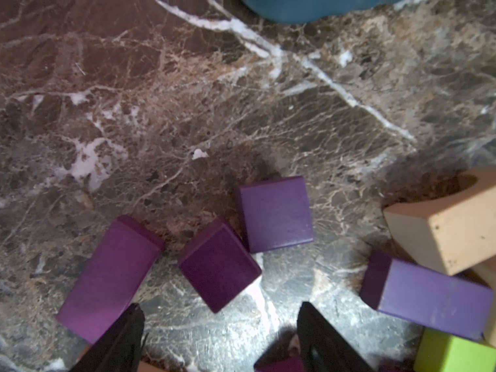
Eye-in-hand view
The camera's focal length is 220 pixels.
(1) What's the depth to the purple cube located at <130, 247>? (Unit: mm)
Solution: The depth is 113 millimeters.
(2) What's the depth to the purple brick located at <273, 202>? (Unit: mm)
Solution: The depth is 100 millimeters.
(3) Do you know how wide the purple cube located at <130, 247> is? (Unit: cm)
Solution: About 2.8 centimeters.
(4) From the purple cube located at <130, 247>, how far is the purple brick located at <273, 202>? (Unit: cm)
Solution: Approximately 7.5 centimeters.
